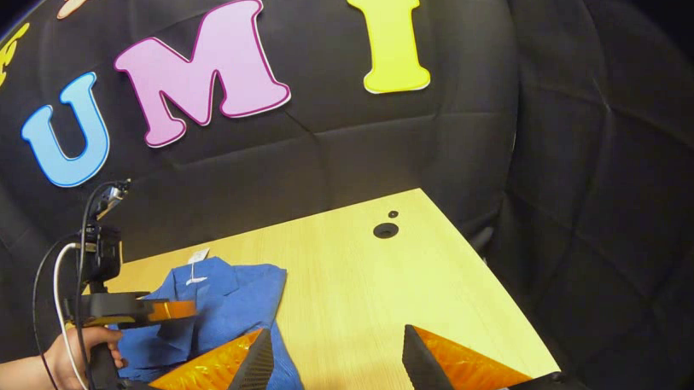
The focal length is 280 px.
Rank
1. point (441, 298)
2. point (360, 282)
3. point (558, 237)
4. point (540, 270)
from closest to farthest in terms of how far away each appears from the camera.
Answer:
point (441, 298) < point (360, 282) < point (558, 237) < point (540, 270)

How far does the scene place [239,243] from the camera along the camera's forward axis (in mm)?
630

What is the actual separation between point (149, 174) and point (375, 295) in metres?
0.59

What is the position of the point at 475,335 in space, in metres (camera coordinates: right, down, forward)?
(0.178, 0.207, 0.290)

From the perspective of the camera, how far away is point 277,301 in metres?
0.41

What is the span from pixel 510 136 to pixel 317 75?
52.7cm

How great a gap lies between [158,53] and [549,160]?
3.058 ft

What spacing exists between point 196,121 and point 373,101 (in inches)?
14.85

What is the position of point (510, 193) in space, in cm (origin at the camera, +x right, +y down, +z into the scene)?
(50.0, -2.2, 72.8)

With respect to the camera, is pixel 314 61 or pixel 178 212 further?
pixel 178 212

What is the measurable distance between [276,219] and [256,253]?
5.01 inches

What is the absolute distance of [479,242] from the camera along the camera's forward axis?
858mm

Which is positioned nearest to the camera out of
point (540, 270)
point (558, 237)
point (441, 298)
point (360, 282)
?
point (441, 298)

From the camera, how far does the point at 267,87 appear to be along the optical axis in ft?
1.61

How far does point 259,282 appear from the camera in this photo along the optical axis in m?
0.46

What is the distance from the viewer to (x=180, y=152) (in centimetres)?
52.6

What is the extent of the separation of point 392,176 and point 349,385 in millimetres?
532

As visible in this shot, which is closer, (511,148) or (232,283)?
(232,283)

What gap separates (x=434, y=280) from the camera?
411 mm

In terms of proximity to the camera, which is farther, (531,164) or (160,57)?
(531,164)

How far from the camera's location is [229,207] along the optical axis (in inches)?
24.94

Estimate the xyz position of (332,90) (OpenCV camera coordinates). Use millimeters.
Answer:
(-26, -247, 522)

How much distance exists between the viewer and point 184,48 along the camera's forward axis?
39.6 cm
